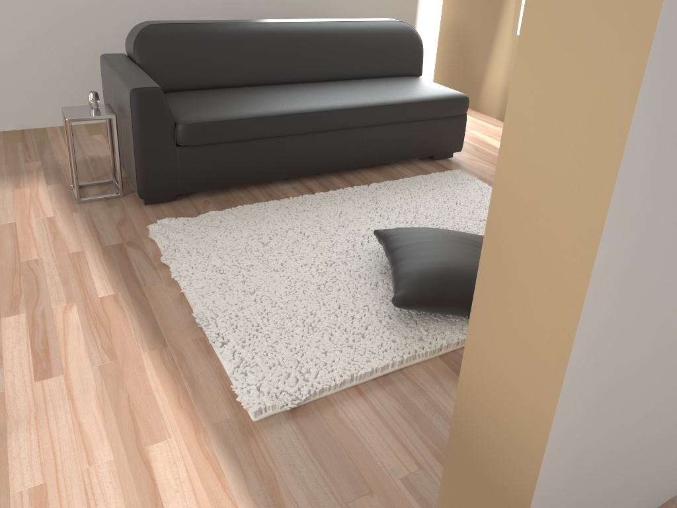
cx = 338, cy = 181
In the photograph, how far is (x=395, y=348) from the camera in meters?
2.08

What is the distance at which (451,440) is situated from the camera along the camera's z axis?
1.40 m

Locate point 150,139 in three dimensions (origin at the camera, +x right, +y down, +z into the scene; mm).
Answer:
(-954, -213, 2951)

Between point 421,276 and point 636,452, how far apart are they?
3.27ft

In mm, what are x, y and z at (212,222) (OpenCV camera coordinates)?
(-630, 203, 2910)

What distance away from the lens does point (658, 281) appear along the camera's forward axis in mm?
1108

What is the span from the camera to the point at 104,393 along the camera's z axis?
1.85 m

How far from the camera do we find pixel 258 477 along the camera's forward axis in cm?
160

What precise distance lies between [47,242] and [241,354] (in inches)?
50.0

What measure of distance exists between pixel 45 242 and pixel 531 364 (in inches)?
92.2

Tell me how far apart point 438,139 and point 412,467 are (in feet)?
8.38

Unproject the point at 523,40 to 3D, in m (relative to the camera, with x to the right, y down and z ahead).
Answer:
(0.33, -0.25, 1.04)

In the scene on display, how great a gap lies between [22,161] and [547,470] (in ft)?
11.3

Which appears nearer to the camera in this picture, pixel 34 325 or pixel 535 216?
pixel 535 216

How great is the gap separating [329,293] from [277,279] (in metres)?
0.24

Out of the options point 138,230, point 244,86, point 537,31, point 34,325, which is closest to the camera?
point 537,31

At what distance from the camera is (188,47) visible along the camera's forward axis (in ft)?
11.6

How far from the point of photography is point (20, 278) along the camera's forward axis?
7.94 feet

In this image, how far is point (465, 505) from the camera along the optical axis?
1389 millimetres

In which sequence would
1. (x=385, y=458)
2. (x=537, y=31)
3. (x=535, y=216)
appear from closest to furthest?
1. (x=537, y=31)
2. (x=535, y=216)
3. (x=385, y=458)

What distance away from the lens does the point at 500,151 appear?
1126mm

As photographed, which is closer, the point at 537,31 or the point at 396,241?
the point at 537,31

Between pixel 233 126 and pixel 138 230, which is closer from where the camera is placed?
pixel 138 230
